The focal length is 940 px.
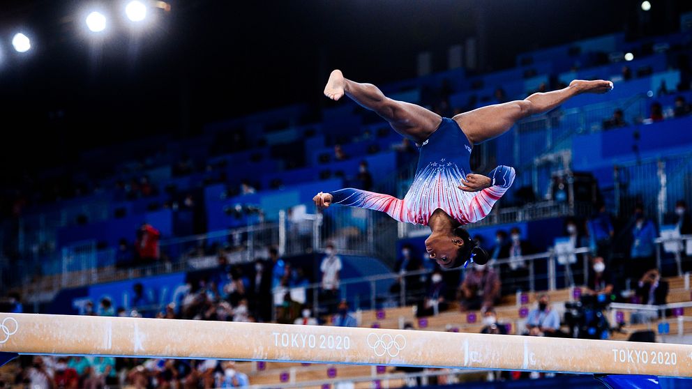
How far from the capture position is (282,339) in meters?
5.76

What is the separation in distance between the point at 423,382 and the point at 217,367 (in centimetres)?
322

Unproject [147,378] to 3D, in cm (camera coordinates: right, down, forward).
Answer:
(-319, 296, 1508)

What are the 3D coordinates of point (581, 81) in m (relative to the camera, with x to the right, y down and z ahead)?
(1.72, -0.82, 6.87)

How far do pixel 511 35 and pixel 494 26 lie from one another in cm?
55

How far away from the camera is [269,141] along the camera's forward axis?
85.3 ft

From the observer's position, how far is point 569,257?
14.2 m

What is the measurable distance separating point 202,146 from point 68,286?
6.70m

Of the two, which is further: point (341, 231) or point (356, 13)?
point (356, 13)

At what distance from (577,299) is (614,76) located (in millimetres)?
7534

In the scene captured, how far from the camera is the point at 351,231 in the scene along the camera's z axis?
60.9 feet

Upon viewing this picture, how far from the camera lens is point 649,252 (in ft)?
45.0

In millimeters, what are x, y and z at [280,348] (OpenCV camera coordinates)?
(-399, 941, 5746)

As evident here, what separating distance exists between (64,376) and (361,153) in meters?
8.51

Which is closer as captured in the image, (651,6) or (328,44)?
(651,6)

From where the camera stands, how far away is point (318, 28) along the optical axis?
25906 millimetres

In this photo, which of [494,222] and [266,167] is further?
[266,167]

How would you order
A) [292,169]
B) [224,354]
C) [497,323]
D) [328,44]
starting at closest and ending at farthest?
[224,354] < [497,323] < [292,169] < [328,44]

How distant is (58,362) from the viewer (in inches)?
651

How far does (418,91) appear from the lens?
2336 cm

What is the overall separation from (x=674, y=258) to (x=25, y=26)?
12.1 metres

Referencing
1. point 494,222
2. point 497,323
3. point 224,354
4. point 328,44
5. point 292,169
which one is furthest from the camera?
point 328,44

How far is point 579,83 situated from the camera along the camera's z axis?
689 cm
